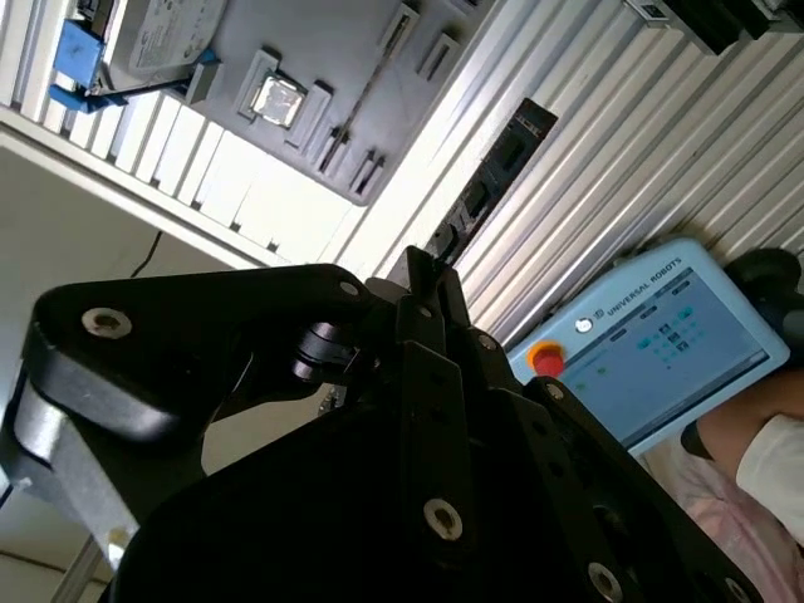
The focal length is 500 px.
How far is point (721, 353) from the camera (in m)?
0.507
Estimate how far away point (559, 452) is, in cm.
8.6
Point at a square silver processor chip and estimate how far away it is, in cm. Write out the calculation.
Pixel: (278, 101)
Edges: (268, 120), (288, 80)
Apparent size = √((288 − 268)² + (120 − 80)²) = 45 px
Real size ≈ 3.5 cm
Depth = focal length × real size ÷ apparent size = 500 × 3.5 ÷ 45 = 38.9 cm
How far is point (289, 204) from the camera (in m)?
0.458
